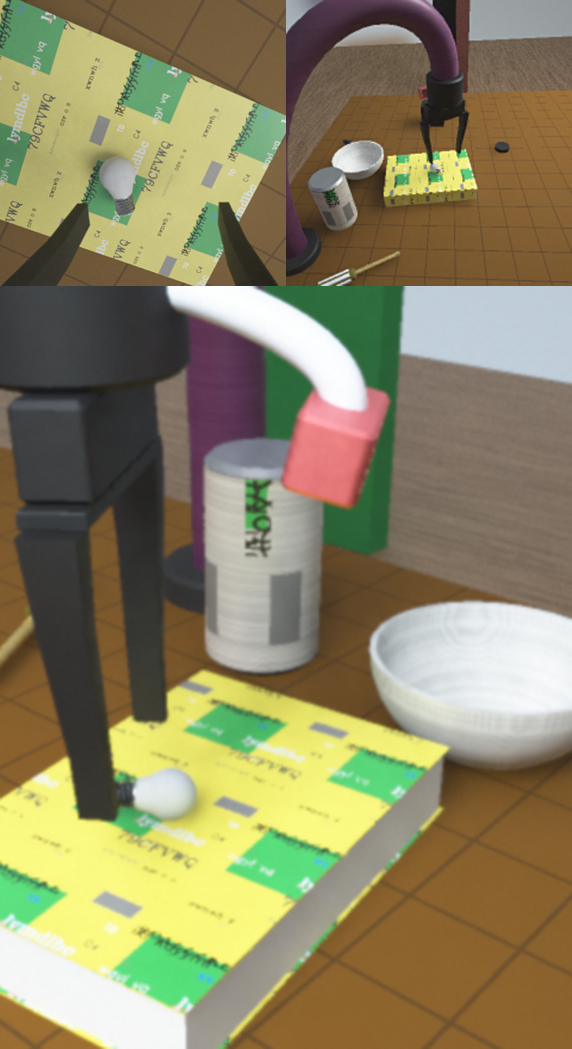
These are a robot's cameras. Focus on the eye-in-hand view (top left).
left or right from the gripper to the bulb	Left
gripper approach offset of the bulb	2 centimeters
